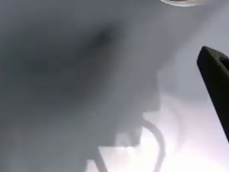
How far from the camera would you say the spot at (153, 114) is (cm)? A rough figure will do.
Its depth is about 18 cm.
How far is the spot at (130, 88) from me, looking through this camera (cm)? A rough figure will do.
Roughly 18 cm from the viewpoint.
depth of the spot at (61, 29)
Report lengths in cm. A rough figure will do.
It's 18 cm away.
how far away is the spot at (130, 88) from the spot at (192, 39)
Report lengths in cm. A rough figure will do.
Just about 5 cm.
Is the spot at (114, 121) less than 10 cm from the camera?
no
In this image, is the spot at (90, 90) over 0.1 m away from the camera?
yes
